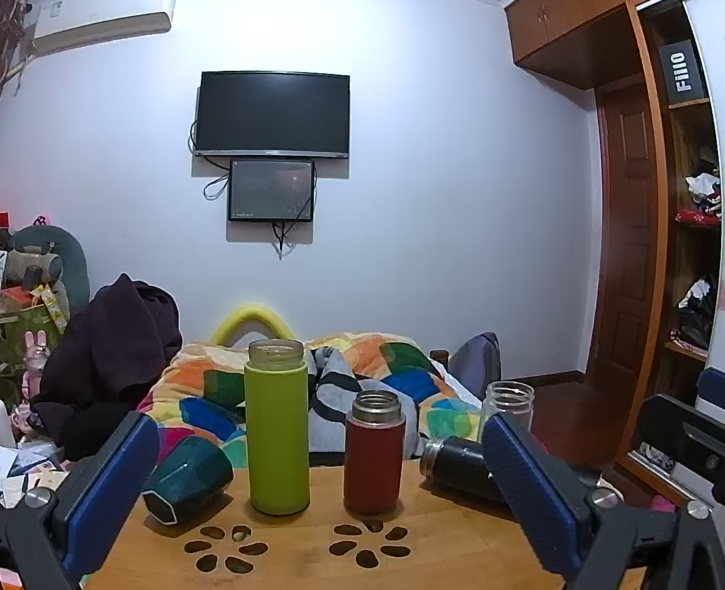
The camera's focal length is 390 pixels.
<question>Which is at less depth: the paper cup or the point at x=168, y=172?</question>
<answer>Can't see any paper cup</answer>
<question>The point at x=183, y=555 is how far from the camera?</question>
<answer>10.4 inches</answer>
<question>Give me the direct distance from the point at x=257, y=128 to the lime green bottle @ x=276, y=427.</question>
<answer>65.7 inches</answer>
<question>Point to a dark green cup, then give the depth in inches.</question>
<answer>x=189, y=480, 12.6 inches</answer>
